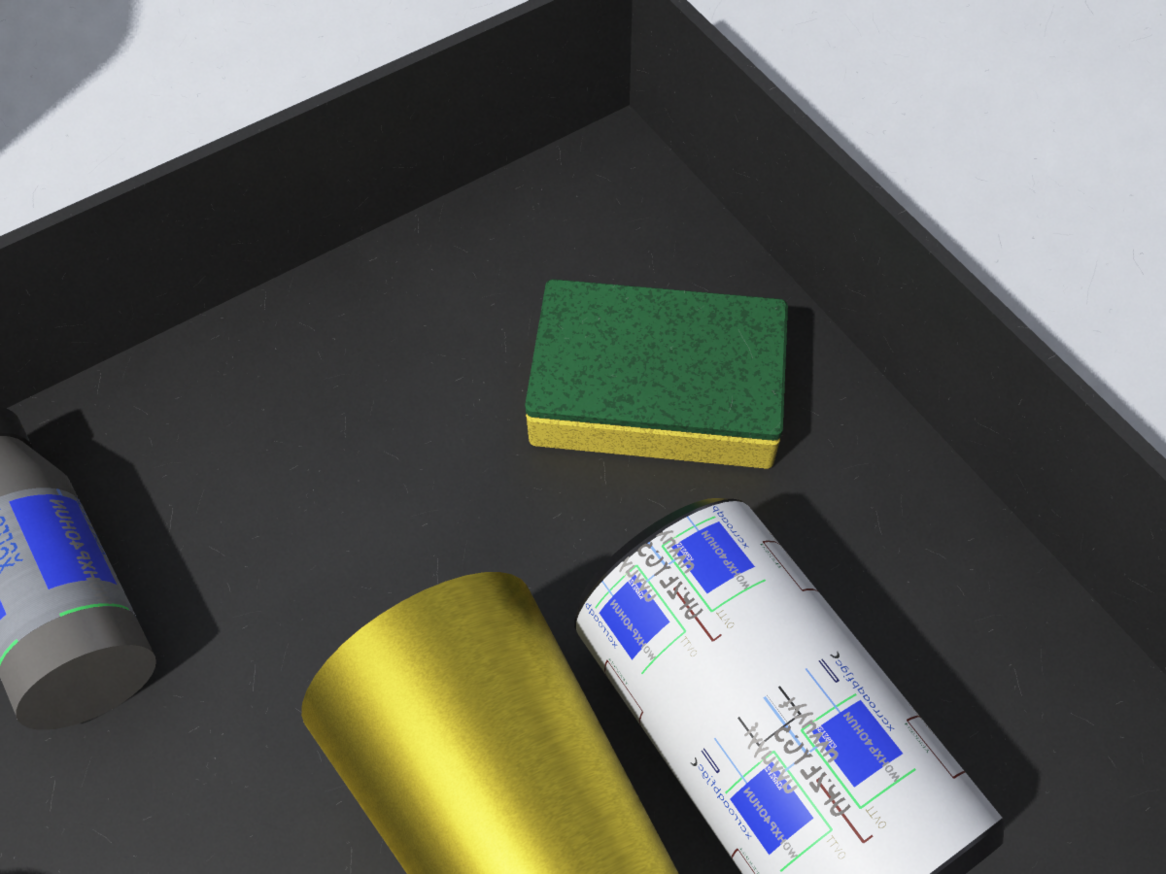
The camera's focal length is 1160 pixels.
greater camera distance (point <647, 504>, point <1143, 873>): point <647, 504>
distance camera to the sponge at <659, 373>: 0.406 m
point <833, 732> range from camera: 0.303 m
